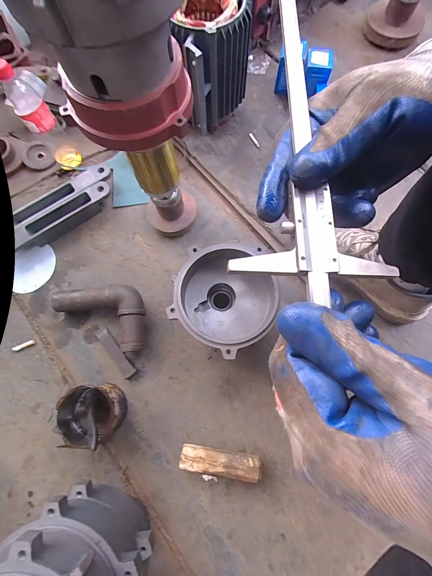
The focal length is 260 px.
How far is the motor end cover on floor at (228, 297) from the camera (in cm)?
53.2
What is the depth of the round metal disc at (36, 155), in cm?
69.1
